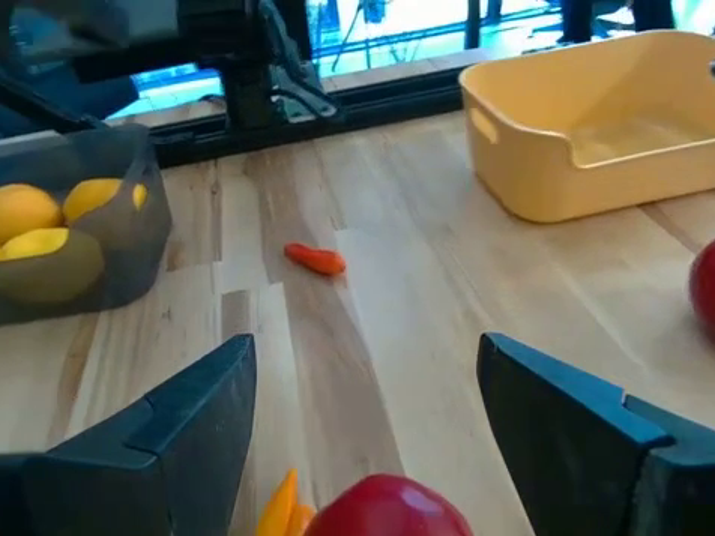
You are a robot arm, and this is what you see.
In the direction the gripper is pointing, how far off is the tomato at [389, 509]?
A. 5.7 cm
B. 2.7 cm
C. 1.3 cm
B
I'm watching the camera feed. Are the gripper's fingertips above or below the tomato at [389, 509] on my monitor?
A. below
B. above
B
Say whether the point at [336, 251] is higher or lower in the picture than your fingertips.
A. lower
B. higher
B
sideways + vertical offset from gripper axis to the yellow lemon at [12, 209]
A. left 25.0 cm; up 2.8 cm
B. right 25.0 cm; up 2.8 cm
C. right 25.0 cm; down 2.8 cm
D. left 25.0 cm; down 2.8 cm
D
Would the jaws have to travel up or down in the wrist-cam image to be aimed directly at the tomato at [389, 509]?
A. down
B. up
A
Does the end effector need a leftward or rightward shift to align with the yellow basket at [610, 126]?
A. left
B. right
B
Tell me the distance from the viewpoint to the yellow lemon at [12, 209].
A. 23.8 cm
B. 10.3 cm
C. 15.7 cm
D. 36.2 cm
D
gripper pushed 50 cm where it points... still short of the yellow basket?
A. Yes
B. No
B
